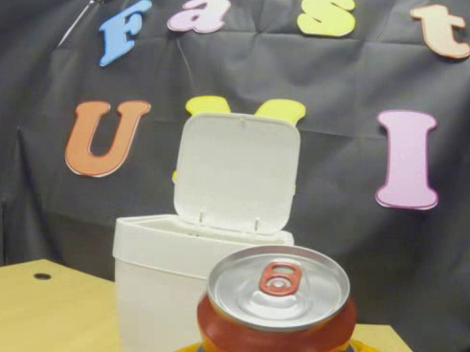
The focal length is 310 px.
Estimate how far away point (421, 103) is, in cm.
74.7
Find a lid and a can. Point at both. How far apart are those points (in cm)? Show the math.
Lid: at (235, 164), depth ≈ 47.5 cm
Can: at (274, 312), depth ≈ 10.0 cm
Offset in the image plane ≈ 14.0 cm
Depth offset = 47.5 − 10.0 = 37.5 cm
Total distance = √(offset in the image plane² + depth offset²) = √(14.0² + 37.5²) = 40.0 cm
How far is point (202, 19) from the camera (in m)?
0.883
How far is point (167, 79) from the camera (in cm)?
87.2
